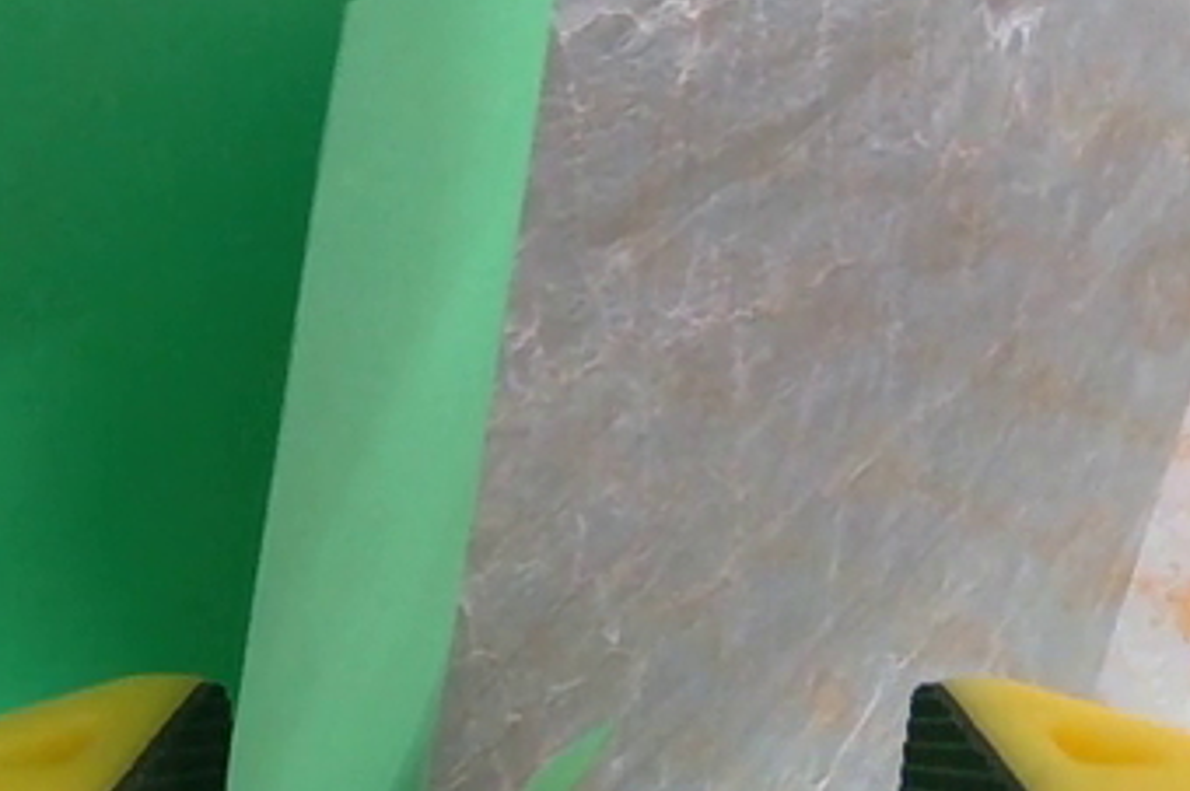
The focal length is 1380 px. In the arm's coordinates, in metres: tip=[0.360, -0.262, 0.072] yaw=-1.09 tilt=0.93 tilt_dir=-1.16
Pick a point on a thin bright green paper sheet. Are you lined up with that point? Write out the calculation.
Thin bright green paper sheet: pixel (43, 204)
Where the gripper would land if it went straight down: (75, 442)
Gap right in the image ≈ 0.003 m
Gap up in the image ≈ 0.022 m
Image right, in the arm's axes = (cos(yaw), sin(yaw)) = (cos(-1.09), sin(-1.09)) = (0.462, -0.887)
Image up, in the arm's axes = (-sin(yaw), cos(yaw)) = (0.887, 0.462)
Move = gap right × image right + gap up × image up = 0.003 × (0.462, -0.887) + 0.022 × (0.887, 0.462) = (0.021, 0.008) m
Goal = tip + move = (0.360, -0.262) + (0.021, 0.008) = (0.381, -0.254) m
Distance to move = √(0.021² + 0.008²) = 0.022 m
Lined up (within 0.02 m)? 0.022 ≥ 0.02, so no
